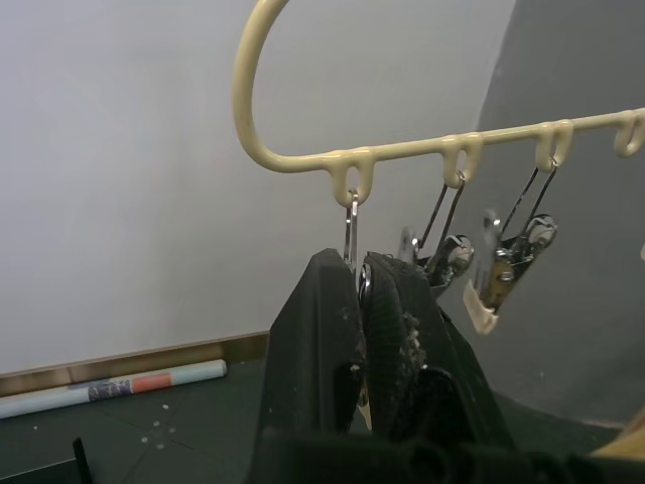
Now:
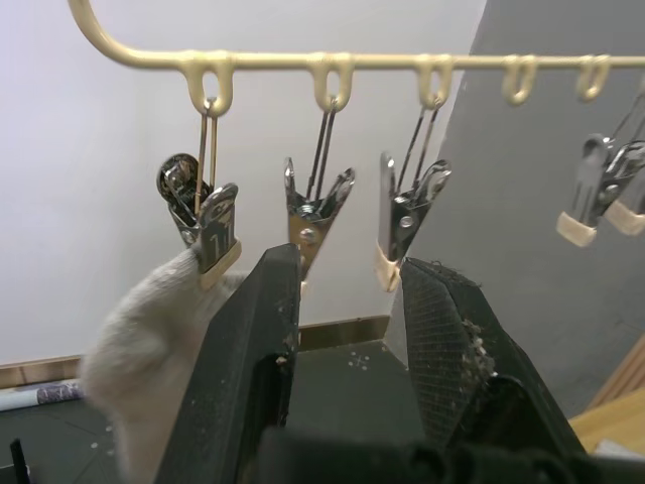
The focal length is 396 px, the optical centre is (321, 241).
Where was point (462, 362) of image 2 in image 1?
on the gripper
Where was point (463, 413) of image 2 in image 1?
on the gripper
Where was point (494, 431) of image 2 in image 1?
on the gripper
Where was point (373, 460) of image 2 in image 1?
on the gripper
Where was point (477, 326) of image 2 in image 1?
on the gripper
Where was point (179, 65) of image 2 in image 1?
moved
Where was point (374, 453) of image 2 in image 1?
on the gripper
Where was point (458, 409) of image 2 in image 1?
on the gripper
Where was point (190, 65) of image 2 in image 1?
moved
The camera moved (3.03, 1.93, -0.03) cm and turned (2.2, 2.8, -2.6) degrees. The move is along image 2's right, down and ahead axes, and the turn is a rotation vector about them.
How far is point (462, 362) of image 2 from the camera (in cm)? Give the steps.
Match in image 1: it moves with the camera, so can't triangulate
Depth by eye ≈ 6.8 cm
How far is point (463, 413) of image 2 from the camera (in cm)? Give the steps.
Match in image 1: it moves with the camera, so can't triangulate
Depth by eye ≈ 6.6 cm
